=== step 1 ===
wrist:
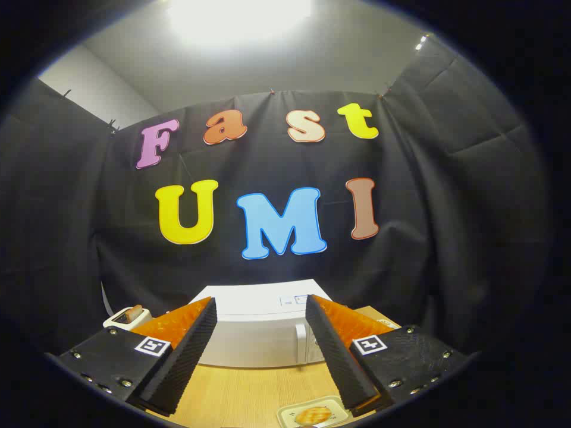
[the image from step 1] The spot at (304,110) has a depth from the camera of 34 inches.
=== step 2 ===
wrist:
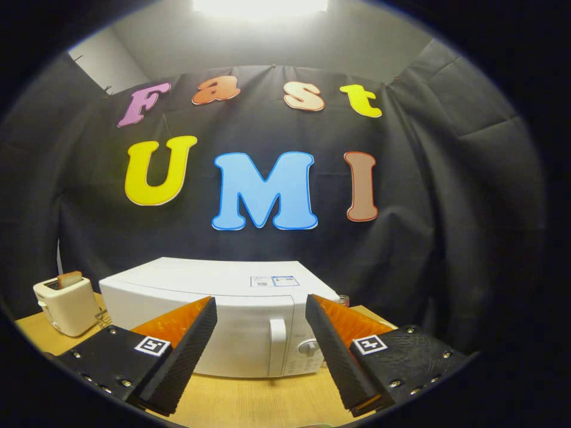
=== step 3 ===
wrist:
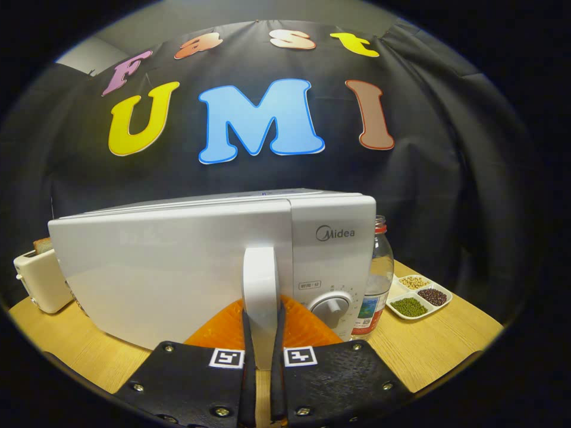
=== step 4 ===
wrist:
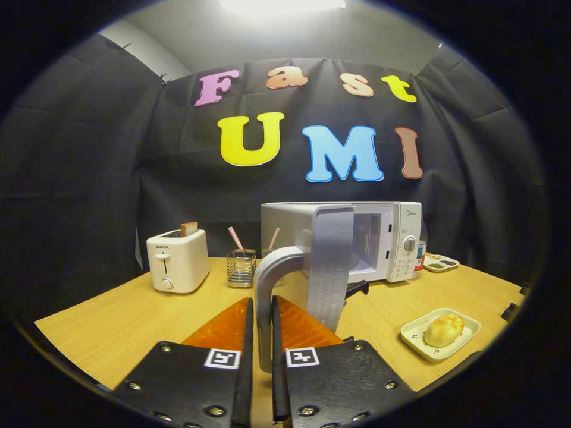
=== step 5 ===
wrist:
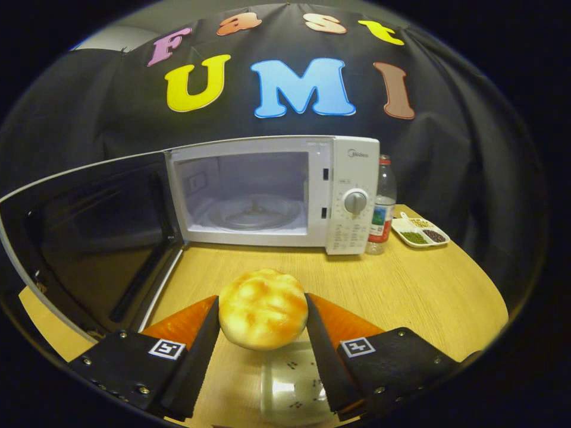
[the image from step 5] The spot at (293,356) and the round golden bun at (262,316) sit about 5 inches from each other.
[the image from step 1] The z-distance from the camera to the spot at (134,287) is 26 inches.
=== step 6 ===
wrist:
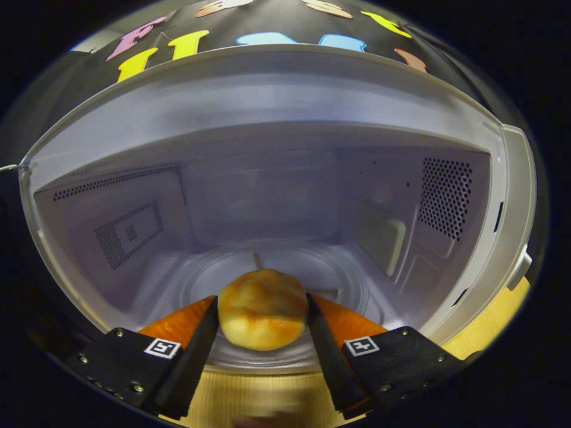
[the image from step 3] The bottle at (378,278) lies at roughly 8 inches from the camera.
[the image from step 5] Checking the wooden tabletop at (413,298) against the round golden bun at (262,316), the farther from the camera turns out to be the wooden tabletop.
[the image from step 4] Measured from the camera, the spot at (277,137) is 31 inches away.
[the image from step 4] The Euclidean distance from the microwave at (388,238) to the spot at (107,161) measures 43 inches.
